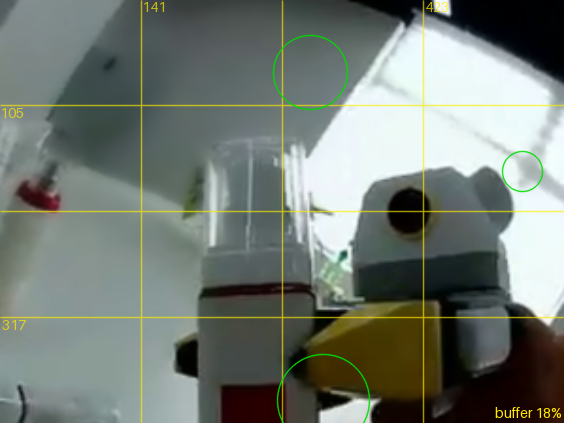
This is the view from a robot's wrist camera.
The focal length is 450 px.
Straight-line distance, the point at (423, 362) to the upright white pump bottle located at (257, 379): 4.5 cm.
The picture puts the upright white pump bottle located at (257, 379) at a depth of 9.5 cm.
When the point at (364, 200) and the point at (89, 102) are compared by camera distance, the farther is the point at (89, 102).
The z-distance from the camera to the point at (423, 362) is 10.8 cm.
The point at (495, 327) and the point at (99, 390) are 33.9 cm apart.
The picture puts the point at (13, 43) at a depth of 217.7 cm.
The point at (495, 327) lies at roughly 13.8 cm from the camera.
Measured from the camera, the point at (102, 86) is 328.9 cm away.
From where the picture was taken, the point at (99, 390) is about 34.9 cm away.
